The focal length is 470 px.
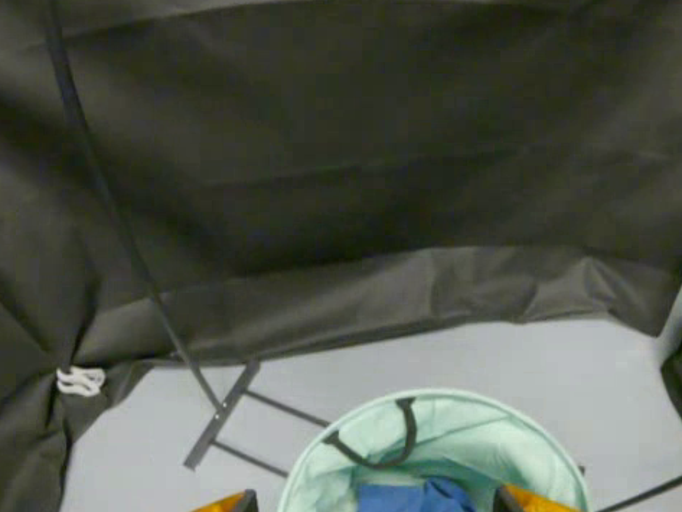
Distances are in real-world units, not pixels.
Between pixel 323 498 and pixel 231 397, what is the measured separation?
1.800ft

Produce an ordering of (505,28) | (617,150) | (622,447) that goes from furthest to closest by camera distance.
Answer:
(622,447)
(617,150)
(505,28)

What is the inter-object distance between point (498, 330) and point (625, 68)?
86.1cm

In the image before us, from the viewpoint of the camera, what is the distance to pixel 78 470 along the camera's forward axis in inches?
33.45

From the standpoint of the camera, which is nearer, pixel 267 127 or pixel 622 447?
pixel 267 127

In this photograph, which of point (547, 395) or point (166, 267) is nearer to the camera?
point (166, 267)

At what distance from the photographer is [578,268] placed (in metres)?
1.14

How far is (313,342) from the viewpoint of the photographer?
1.11m

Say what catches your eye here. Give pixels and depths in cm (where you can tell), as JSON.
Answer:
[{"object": "thin black stand pole", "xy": [95, 165]}, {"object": "pale green round laundry hamper", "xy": [323, 462], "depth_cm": 49.8}]

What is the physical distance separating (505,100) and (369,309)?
2.115 feet

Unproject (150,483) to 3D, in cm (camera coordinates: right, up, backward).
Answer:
(-43.6, -55.2, -83.8)

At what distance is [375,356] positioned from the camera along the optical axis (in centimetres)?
113.0

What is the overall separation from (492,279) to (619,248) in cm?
35.7

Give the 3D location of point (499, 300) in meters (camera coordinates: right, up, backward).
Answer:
(0.437, -0.136, -1.211)

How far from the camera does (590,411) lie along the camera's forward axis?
100.9cm

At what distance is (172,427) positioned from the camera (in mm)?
957

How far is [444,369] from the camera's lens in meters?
1.11

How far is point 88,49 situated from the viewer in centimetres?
53.1
